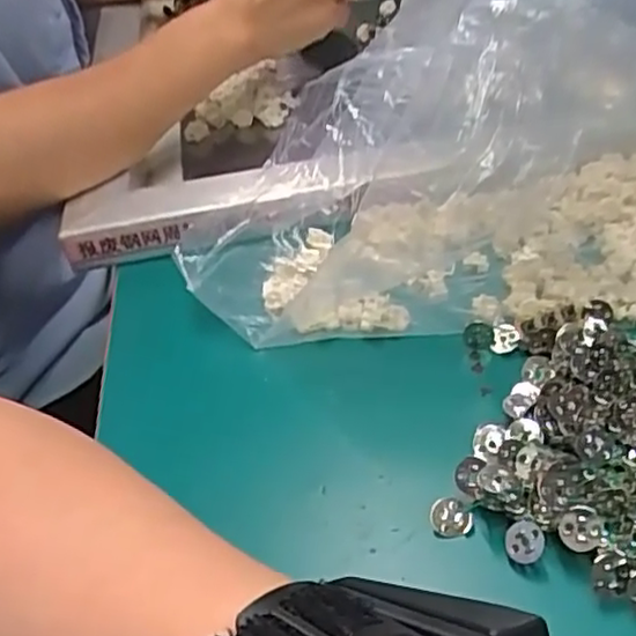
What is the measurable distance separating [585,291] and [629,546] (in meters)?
0.150

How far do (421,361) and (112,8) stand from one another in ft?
1.914

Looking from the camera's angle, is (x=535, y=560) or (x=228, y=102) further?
(x=228, y=102)

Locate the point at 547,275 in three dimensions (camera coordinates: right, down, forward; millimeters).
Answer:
(119, -22, 388)

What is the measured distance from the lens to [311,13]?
0.574 m

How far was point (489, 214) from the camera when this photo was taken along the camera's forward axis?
442mm

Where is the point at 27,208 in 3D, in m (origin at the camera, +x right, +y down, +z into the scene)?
(-0.164, -0.060, 0.476)

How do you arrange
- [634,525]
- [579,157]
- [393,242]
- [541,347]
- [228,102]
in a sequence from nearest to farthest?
[634,525] → [541,347] → [393,242] → [579,157] → [228,102]

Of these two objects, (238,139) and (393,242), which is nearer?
(393,242)

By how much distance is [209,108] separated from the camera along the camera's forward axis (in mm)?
611

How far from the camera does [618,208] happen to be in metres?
0.425

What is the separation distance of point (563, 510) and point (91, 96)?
37.2 centimetres

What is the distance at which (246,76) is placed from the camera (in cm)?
62.8

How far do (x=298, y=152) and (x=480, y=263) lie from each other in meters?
0.127

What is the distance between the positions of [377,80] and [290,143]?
0.202 ft

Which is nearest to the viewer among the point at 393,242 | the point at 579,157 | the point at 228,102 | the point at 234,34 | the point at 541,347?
the point at 541,347

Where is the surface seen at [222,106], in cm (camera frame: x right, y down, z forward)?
(-6.8, -15.5, 60.9)

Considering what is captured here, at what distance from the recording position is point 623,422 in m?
0.294

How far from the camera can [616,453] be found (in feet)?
0.939

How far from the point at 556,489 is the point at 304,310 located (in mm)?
172

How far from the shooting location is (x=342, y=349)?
0.381 meters

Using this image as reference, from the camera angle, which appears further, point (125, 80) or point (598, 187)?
point (125, 80)

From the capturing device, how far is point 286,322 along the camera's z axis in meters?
0.392
